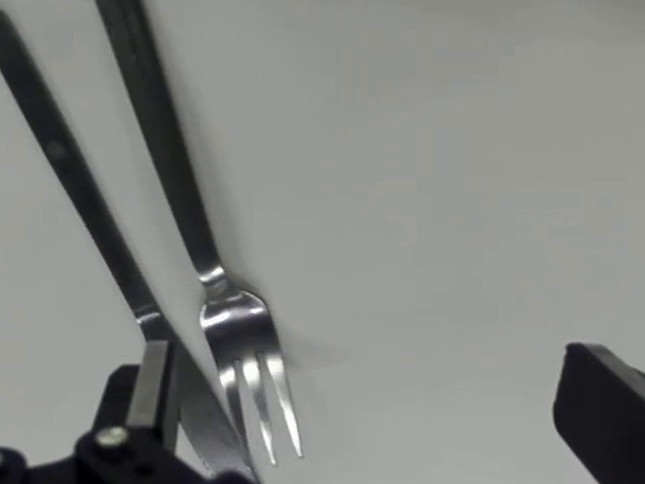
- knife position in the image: (65, 155)
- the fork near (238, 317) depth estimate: 9.7 inches
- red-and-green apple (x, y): No red-and-green apple in view
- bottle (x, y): No bottle visible
